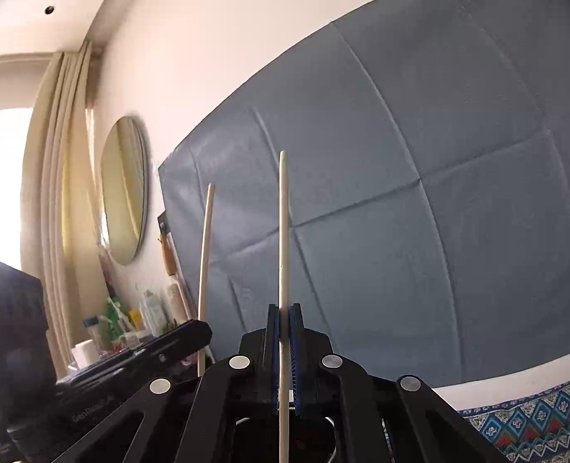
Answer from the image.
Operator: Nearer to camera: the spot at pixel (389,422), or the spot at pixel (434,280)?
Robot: spot at pixel (389,422)
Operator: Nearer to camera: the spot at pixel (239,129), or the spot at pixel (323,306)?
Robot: spot at pixel (323,306)
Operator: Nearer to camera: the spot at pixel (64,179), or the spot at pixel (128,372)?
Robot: spot at pixel (128,372)
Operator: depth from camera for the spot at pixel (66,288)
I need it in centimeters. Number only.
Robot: 74.9
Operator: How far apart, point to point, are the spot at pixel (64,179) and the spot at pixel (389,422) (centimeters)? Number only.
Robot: 138.9
